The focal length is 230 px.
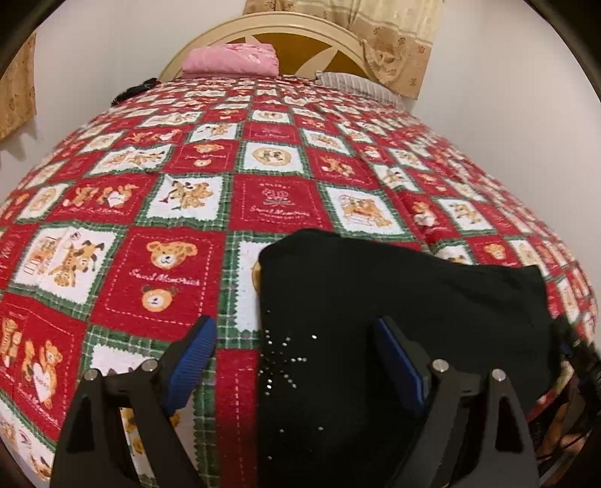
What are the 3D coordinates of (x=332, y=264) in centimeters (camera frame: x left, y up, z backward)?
(-2.2, -0.5, -13.0)

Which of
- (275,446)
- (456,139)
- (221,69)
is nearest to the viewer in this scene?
(275,446)

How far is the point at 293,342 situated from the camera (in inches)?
4.20

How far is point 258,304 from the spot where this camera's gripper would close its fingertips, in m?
0.03

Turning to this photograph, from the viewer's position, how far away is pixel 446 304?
0.12 metres

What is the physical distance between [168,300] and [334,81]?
5.116 feet

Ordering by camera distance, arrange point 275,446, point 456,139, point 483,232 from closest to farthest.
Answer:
point 275,446 < point 483,232 < point 456,139

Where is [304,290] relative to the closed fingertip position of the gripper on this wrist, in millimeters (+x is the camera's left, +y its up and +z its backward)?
(-6, 17, 9)

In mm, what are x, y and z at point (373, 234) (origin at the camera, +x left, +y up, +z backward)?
(-78, 21, -216)

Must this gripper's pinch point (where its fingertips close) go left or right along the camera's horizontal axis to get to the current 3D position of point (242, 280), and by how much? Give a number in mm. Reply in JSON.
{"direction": "left", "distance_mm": 34}

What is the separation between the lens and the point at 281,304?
12.0cm

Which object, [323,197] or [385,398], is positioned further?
[323,197]

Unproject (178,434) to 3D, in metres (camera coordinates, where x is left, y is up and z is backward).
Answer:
(0.059, -0.092, -0.081)

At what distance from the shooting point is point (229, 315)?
0.443 feet

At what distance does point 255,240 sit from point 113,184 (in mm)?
202

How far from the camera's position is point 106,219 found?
0.548ft

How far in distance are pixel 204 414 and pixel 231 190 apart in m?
0.20

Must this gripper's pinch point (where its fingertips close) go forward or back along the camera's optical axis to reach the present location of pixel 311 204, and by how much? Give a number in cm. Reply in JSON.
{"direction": "forward", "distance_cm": 9.9}

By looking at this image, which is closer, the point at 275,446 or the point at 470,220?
the point at 275,446

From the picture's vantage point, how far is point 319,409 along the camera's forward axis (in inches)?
3.38

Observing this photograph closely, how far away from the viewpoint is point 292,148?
0.31 metres

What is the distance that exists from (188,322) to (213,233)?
0.260 feet

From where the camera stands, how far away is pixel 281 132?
1.134ft

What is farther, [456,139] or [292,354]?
[456,139]

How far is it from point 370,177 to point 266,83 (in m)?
0.88

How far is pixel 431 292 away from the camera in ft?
0.40

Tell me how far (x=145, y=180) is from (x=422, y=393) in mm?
298
